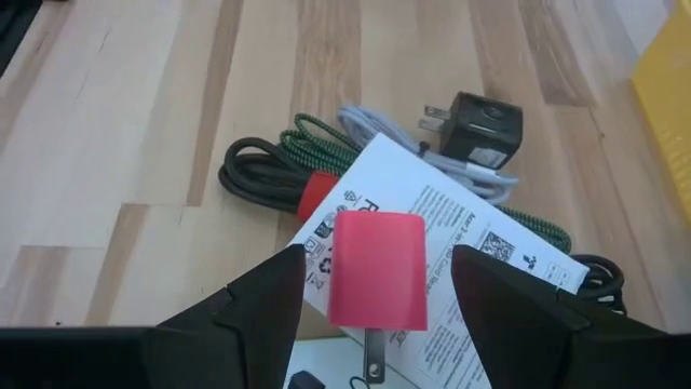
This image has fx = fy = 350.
which way in the cam pic up or down so the jaws face the black charger up
How far should I advance the hand so its fingertips are level with the black charger? No need to be exact. 4 inches
Camera view: the black charger left or right of the gripper? right
Are your fingers closer to the white printed box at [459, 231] or the red-pink plug block? the red-pink plug block
